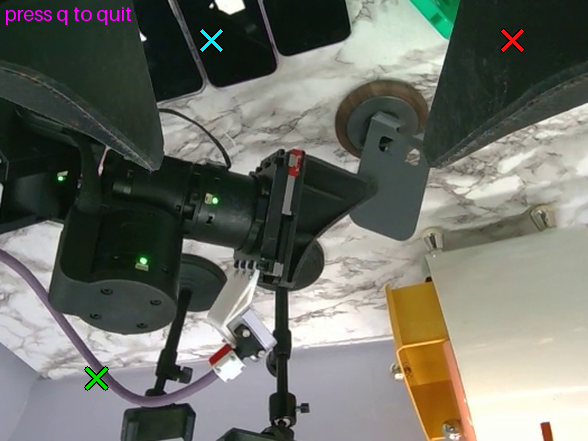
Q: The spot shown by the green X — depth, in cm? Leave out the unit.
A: 83.4
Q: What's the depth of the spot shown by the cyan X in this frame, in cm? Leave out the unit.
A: 39.7
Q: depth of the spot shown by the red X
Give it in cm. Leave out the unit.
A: 9.5
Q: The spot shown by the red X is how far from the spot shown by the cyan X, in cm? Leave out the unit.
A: 34.9
